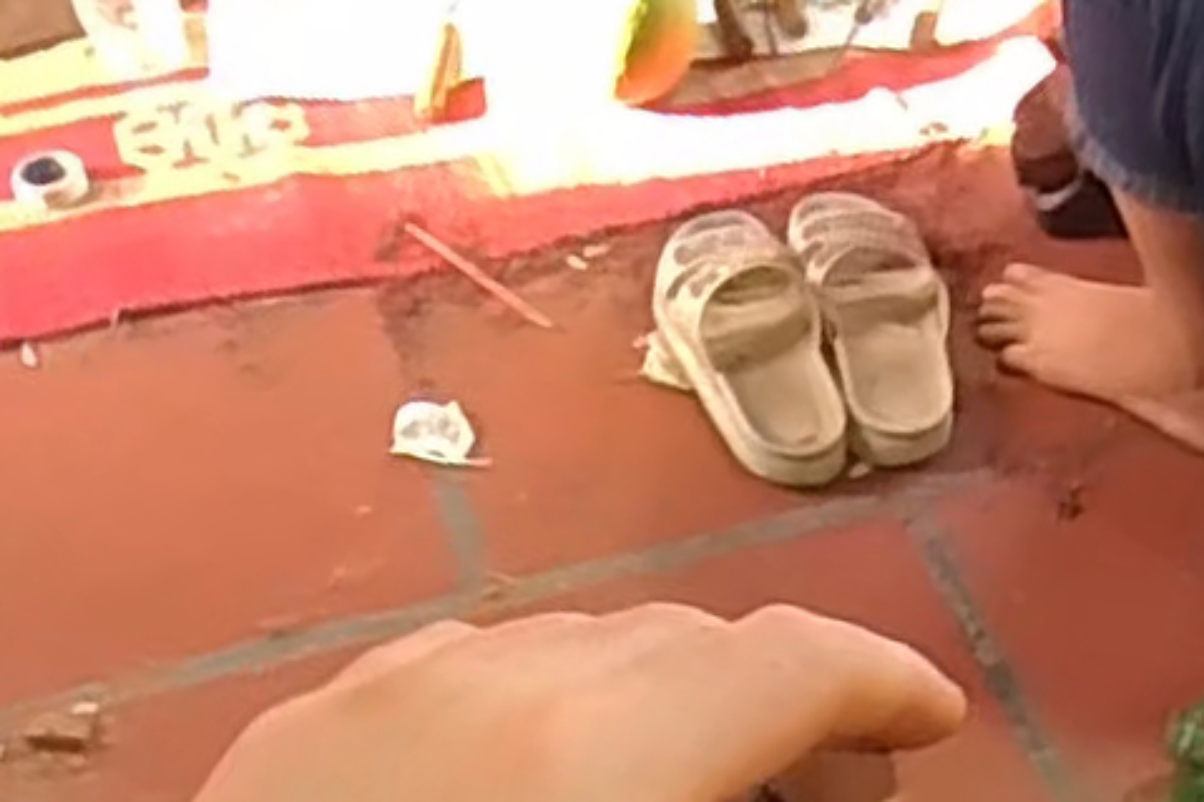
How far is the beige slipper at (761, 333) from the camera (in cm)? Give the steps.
Opposite edges: (688, 220), (824, 487)
True size across the line of sight ≈ 18.9 cm
Size in the image = √((824 - 688)² + (487 - 220)²) = 300 px
Focal length ≈ 1650 px
Depth = focal length × true size / size in the image = 1650 × 18.9 / 300 = 103.9 cm
